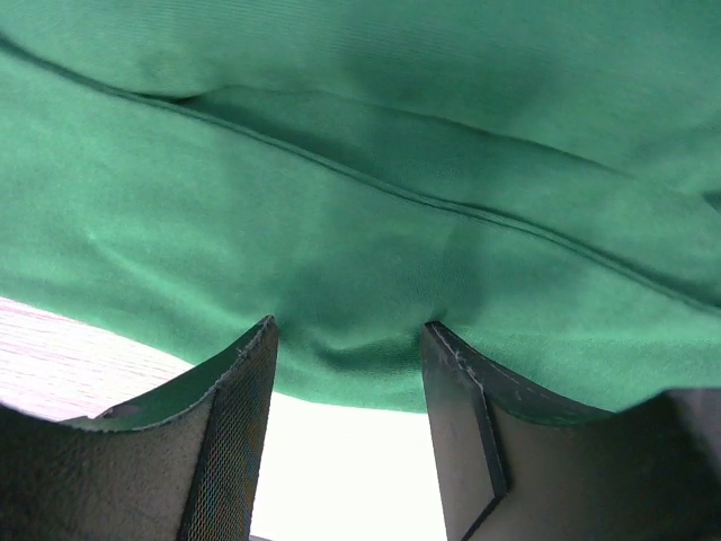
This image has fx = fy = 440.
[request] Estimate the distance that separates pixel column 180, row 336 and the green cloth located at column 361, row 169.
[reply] From pixel column 180, row 336 to the green cloth located at column 361, row 169 it is 3.9 inches.
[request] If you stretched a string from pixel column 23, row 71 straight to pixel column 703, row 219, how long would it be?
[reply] The 3D distance between pixel column 23, row 71 and pixel column 703, row 219 comes to 7.9 inches.
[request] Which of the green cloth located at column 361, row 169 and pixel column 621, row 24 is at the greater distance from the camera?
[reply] For the green cloth located at column 361, row 169 versus pixel column 621, row 24, the deeper object is the green cloth located at column 361, row 169.
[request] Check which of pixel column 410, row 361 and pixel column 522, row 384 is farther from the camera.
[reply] Comparing pixel column 410, row 361 with pixel column 522, row 384, the object at greater depth is pixel column 410, row 361.
